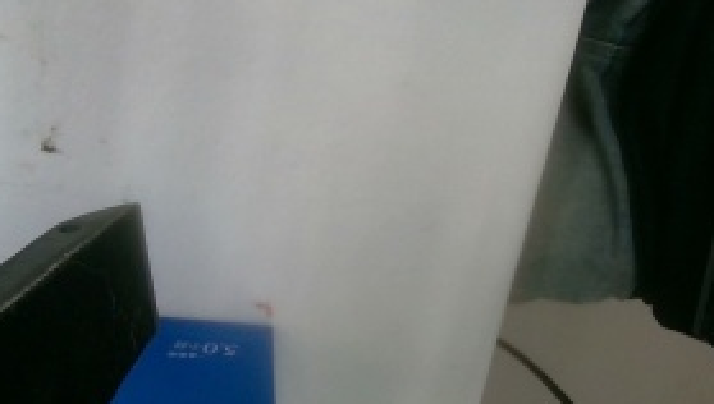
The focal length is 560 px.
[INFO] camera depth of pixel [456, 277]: 33 cm
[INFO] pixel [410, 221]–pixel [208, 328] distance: 12 cm
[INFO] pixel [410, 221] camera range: 31 cm
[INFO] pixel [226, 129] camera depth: 28 cm
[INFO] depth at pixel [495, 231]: 32 cm
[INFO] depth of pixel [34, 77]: 26 cm
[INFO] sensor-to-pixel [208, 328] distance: 30 cm
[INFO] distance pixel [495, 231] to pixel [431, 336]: 8 cm
